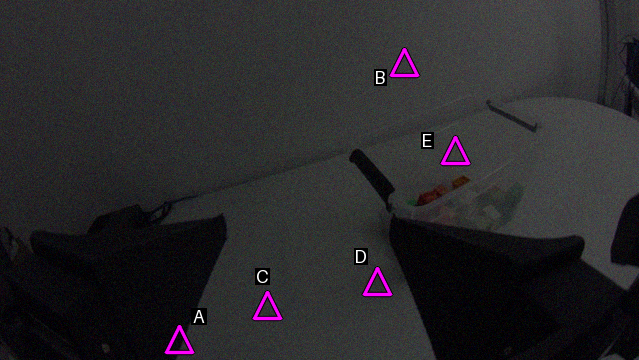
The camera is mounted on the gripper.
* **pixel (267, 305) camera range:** 393 mm
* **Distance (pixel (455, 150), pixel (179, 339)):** 493 mm
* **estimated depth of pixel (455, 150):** 442 mm
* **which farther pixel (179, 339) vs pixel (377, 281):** pixel (377, 281)
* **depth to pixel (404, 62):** 589 mm
